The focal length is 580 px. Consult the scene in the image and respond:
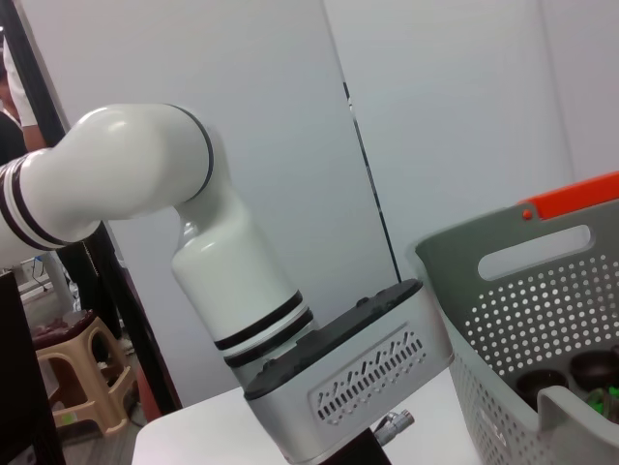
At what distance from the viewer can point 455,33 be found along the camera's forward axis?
80.8cm

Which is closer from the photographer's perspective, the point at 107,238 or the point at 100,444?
the point at 107,238

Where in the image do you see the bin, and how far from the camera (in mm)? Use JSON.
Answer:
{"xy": [543, 292], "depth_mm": 574}

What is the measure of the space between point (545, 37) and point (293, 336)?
63.0cm

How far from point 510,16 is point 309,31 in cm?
27.2

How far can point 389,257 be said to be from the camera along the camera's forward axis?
91.8cm

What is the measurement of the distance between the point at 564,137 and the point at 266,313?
25.13 inches

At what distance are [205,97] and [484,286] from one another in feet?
1.60

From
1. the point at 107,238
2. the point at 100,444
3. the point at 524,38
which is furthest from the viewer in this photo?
the point at 100,444

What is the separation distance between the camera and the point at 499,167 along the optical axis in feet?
2.83

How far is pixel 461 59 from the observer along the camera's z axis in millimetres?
818

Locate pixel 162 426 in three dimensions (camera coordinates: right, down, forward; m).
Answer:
(-0.202, 0.250, 0.777)

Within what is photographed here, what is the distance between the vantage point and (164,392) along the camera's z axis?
1.36 m

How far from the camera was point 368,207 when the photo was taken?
35.36 inches

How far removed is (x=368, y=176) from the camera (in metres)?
0.88

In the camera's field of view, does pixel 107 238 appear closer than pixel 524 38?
No

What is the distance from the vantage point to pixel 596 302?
22.73 inches

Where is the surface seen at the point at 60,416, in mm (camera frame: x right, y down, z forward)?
(-1110, 782, 2577)
